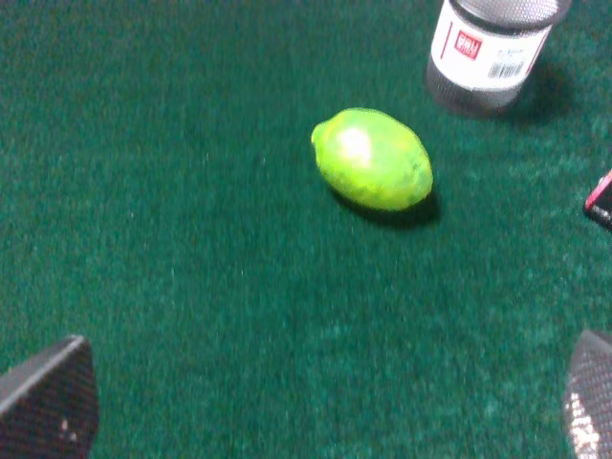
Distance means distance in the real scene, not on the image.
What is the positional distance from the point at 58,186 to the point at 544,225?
356mm

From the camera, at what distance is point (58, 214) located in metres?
0.419

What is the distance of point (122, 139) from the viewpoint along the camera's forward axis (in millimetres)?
456

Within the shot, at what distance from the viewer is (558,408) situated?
360 mm

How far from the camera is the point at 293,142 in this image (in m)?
0.459

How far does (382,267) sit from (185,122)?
0.196m

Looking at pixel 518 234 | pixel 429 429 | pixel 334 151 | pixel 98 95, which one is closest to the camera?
pixel 429 429

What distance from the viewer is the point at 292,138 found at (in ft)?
1.511

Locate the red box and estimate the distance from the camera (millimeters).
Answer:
[601, 200], 411 millimeters

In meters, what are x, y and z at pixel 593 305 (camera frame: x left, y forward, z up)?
(-0.194, 0.395, -0.053)

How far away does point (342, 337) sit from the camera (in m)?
0.378

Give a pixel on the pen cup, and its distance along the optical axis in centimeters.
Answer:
(492,49), 42.0 centimeters

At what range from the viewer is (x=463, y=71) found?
446mm

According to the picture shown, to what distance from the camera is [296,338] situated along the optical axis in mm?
376

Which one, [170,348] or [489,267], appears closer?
[170,348]

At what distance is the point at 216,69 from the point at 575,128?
0.299 m

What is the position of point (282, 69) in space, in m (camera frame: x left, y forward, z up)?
(0.019, 0.499, 0.134)

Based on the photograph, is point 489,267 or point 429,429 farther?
point 489,267

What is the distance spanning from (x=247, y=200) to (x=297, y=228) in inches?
1.74
